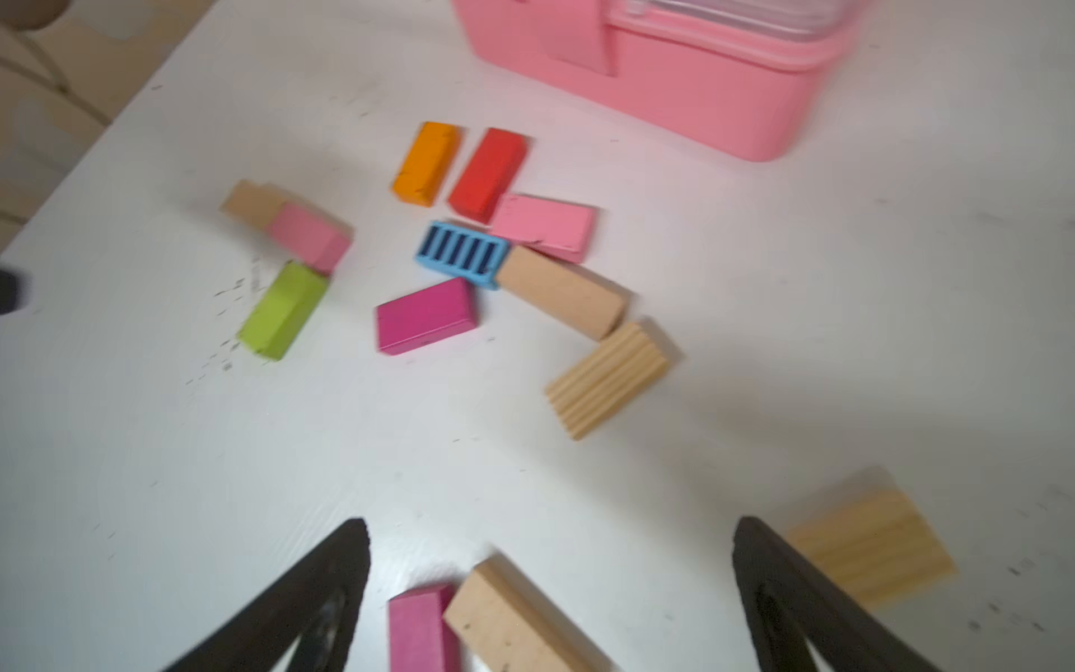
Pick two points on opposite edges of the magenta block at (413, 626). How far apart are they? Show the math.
Real span ≈ 3.1 cm
Edges: (388, 627), (449, 626)
Span in the image = sqrt((449 - 388)^2 + (627 - 626)^2) = 61 px
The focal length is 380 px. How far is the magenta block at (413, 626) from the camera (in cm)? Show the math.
Depth = focal length * real span / span in the image = 380 * 3.1 / 61 = 19.3 cm
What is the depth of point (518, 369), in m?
0.222
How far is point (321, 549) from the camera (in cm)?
8.1
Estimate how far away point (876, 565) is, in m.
0.153
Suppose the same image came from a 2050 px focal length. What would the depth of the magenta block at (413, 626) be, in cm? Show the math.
Depth = focal length * real span / span in the image = 2050 * 3.1 / 61 = 104.2 cm
